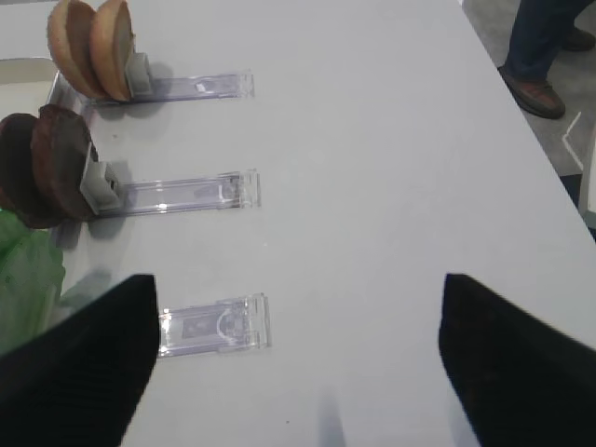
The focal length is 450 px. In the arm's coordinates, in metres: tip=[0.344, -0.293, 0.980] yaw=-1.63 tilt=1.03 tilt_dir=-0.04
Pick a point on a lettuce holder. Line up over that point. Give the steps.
Lettuce holder: pixel (214, 326)
Where the gripper would land: (307, 443)
Error right in the picture: about -0.062 m
Error up in the picture: about 0.071 m
Picture right, in the arm's axes = (cos(yaw), sin(yaw)) = (cos(-1.63), sin(-1.63)) = (-0.059, -0.998)
Picture up, in the arm's axes = (-sin(yaw), cos(yaw)) = (0.998, -0.059)
Move = error right * picture right + error up * picture up = -0.062 * (-0.059, -0.998) + 0.071 * (0.998, -0.059) = (0.075, 0.058) m
Goal = tip + move = (0.344, -0.293) + (0.075, 0.058) = (0.419, -0.235) m
Length of the move = sqrt(0.075^2 + 0.058^2) = 0.095 m
Lined up to begin with (within 0.02 m)? 0.095 >= 0.02, so no
